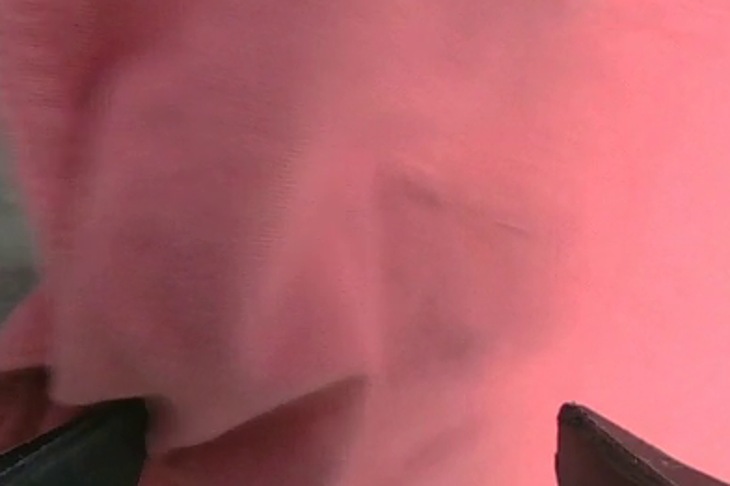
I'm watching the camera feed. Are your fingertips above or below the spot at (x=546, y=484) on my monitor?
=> In the picture, the fingertips are above the spot at (x=546, y=484).
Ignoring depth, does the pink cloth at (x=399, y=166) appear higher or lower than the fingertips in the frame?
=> In the frame, the pink cloth at (x=399, y=166) appears higher than the fingertips.
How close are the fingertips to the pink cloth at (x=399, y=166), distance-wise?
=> Looks like 53 mm.
